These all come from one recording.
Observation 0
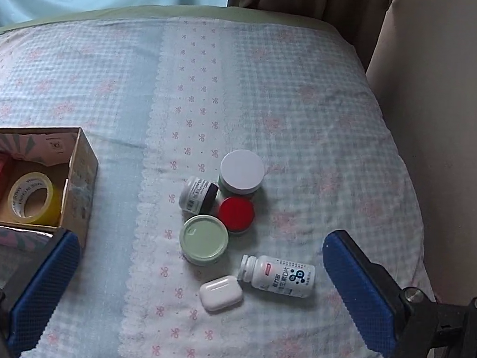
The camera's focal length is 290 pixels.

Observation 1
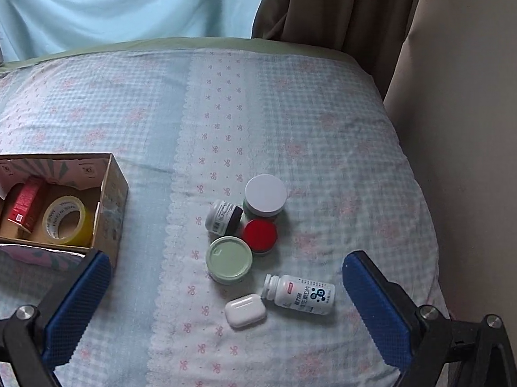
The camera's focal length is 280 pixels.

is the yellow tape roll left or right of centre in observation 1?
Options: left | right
left
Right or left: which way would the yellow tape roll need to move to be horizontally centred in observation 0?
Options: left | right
right
